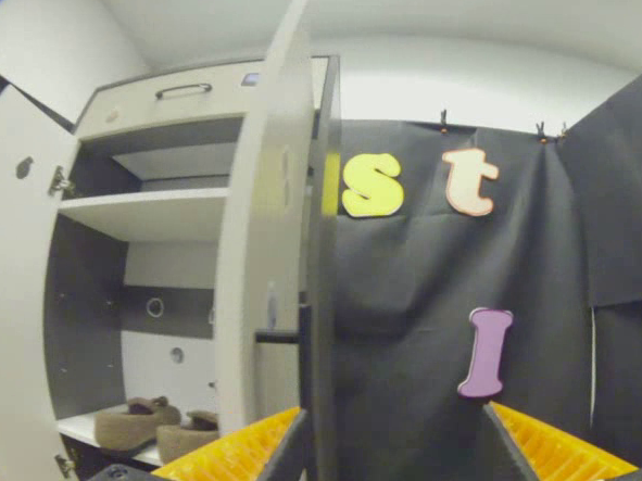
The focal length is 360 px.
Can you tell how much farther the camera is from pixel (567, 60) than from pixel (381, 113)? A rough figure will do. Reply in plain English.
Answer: Taking pixel (381, 113) as the reference, pixel (567, 60) is farther away by 27 centimeters.
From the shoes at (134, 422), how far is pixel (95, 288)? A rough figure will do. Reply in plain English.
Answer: The shoes at (134, 422) and pixel (95, 288) are 37 centimeters apart.
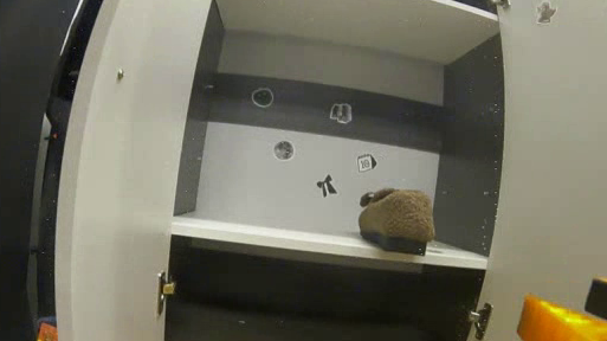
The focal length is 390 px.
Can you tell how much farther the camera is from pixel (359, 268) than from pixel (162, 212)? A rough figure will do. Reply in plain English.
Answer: Taking pixel (162, 212) as the reference, pixel (359, 268) is farther away by 30 centimeters.
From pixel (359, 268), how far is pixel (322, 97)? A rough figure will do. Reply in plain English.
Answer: Pixel (359, 268) and pixel (322, 97) are 40 centimeters apart.
